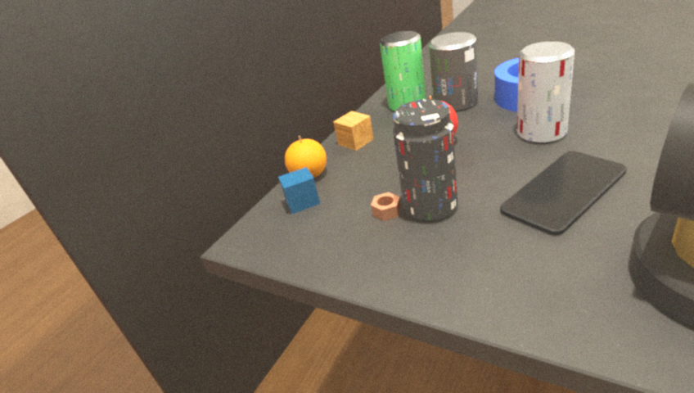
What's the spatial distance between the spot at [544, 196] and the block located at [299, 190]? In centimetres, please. That's roughly 29.5 cm.
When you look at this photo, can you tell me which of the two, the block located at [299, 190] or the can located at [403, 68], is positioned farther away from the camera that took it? The can.
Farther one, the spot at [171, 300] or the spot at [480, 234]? The spot at [171, 300] is deeper.
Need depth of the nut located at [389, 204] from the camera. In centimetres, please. That's 58.2 cm.
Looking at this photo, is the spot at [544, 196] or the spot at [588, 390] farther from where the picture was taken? the spot at [544, 196]
